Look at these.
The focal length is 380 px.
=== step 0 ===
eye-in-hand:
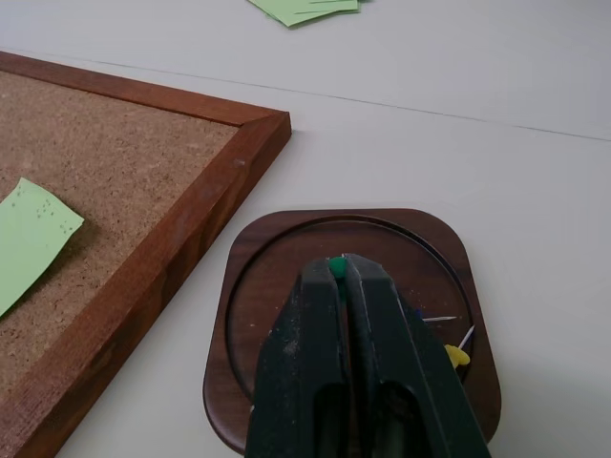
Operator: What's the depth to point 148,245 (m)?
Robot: 0.148 meters
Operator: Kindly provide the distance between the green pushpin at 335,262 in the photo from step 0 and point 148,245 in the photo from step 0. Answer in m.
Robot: 0.088 meters
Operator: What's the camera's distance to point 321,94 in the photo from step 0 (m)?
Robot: 0.219 meters
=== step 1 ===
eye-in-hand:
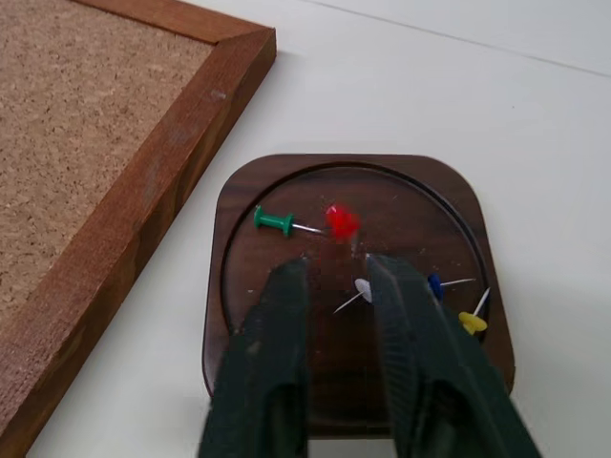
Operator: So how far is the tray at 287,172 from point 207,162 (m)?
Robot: 0.033 meters
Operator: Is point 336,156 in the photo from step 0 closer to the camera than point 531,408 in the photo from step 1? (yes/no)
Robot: No
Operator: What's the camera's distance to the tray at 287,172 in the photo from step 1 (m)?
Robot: 0.128 meters
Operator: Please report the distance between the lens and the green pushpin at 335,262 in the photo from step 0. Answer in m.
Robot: 0.093 meters
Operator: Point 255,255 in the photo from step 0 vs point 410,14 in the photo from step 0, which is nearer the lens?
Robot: Point 255,255 in the photo from step 0
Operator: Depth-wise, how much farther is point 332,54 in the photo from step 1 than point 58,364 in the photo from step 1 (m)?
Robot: 0.066 meters
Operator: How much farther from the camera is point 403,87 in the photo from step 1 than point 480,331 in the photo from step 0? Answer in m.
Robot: 0.045 meters
